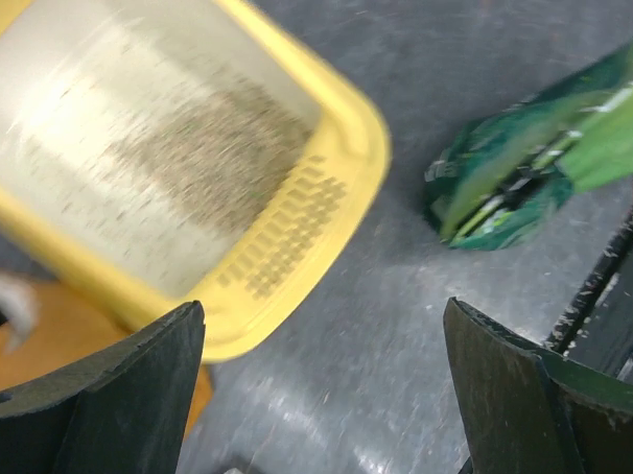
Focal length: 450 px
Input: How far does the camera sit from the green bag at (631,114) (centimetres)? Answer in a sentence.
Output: The distance between the lens and the green bag at (631,114) is 30.9 centimetres.
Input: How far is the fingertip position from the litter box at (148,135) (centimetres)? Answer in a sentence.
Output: Right now, the litter box at (148,135) is 40.1 centimetres from the gripper tips.
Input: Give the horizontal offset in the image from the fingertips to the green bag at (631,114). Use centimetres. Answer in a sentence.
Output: Laterally, the green bag at (631,114) lies away from the gripper tips by 21.1 centimetres right.
